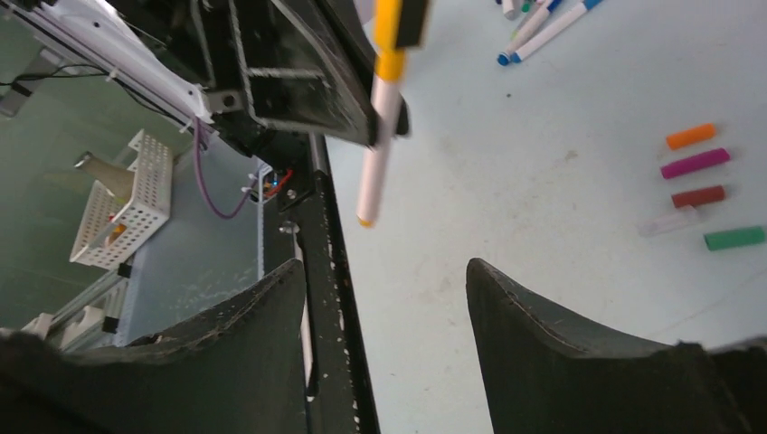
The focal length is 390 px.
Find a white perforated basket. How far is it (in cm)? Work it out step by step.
Pixel: (145, 214)
Endpoints: (76, 262), (171, 155)
Size in the image = √((171 - 76)² + (262 - 155)²) = 143 px
Actual size ≈ 31.5 cm
Distance = focal length × actual size / size in the image = 390 × 31.5 / 143 = 85.9 cm
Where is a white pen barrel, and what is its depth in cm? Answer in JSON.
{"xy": [384, 99], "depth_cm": 13.1}
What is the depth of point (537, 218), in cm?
35.9
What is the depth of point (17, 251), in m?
1.39
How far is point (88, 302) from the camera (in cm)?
84.2
